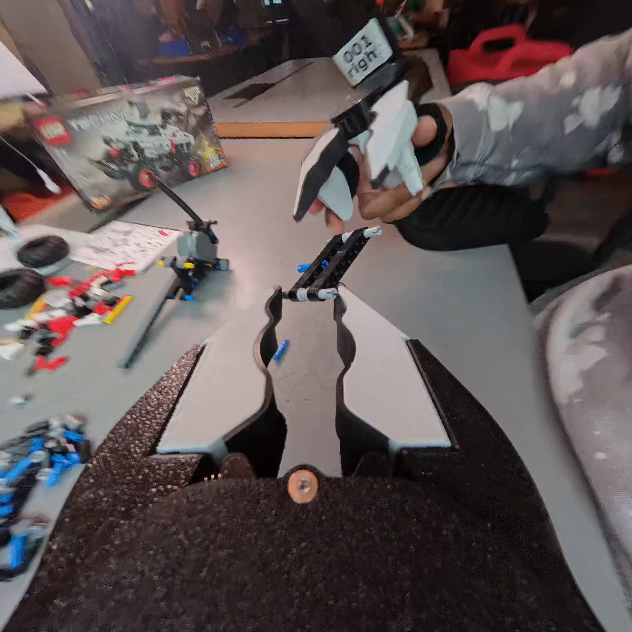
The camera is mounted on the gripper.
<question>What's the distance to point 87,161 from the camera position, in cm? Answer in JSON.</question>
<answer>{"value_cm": 41.4}</answer>
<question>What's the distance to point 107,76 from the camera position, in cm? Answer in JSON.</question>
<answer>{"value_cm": 56.6}</answer>
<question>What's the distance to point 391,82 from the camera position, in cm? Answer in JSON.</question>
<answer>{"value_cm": 19.7}</answer>
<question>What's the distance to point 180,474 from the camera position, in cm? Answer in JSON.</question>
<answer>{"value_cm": 5.7}</answer>
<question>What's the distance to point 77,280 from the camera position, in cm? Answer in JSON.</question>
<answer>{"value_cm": 33.3}</answer>
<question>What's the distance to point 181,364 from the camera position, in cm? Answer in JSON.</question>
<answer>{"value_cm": 8.5}</answer>
